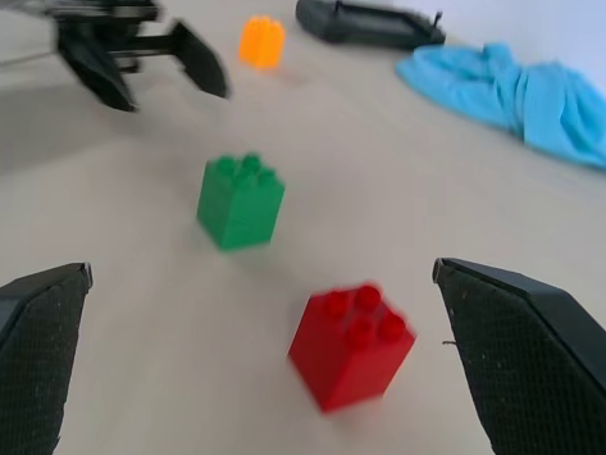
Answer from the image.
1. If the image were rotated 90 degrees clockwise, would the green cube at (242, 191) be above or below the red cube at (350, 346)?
Above
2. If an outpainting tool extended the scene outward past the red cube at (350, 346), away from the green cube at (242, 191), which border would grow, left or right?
Right
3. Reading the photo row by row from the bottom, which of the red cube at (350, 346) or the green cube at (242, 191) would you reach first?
The red cube
